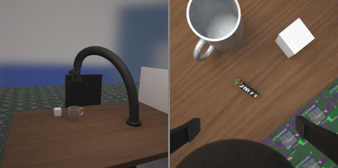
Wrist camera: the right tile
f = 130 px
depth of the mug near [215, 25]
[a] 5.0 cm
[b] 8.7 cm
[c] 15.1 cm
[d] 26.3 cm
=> [d]
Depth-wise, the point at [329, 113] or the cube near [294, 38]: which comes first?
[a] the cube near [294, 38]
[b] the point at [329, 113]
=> [a]
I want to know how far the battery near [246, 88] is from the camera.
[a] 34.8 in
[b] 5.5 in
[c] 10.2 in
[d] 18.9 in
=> [c]
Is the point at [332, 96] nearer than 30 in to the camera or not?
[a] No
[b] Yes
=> [a]
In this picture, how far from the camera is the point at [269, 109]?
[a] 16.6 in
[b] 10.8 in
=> [b]
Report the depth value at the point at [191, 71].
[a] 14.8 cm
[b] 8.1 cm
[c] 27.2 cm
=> [c]
